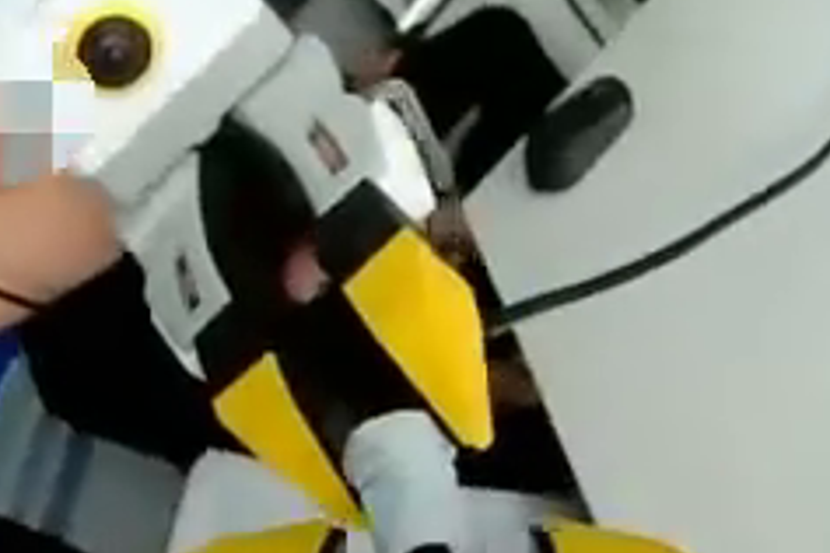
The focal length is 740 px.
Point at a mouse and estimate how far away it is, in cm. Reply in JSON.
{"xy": [572, 138], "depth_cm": 49.7}
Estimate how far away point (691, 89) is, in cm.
46.2
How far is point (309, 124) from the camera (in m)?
0.199
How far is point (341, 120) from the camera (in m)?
0.199
